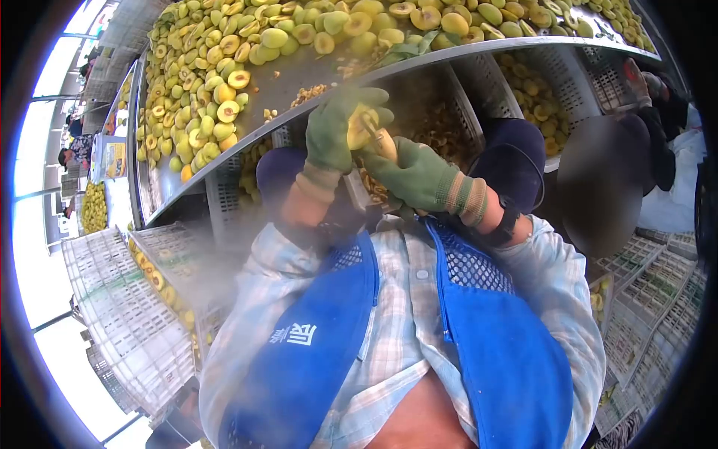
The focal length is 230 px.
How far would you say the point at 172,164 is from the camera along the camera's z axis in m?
0.545

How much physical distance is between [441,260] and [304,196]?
169 mm

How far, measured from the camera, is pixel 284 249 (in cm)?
27.1

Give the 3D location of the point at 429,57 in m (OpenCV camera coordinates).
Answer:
(0.119, -0.284, 0.329)

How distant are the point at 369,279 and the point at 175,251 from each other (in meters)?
0.784

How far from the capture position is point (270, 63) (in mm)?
466

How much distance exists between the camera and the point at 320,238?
312mm

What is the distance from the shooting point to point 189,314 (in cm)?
44.6

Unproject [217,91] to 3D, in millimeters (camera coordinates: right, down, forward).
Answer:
(-372, -318, 440)

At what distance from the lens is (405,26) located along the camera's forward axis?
0.371 metres

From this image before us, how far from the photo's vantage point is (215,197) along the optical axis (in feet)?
2.406

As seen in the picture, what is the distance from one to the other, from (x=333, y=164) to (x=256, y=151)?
2.305 ft

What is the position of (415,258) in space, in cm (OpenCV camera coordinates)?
(5.7, 4.6, 23.9)

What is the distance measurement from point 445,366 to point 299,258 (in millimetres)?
213

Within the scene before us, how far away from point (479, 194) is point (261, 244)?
0.274 metres

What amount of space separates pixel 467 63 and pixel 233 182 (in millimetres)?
976

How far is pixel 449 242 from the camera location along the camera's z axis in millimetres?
231

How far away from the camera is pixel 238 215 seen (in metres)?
0.817
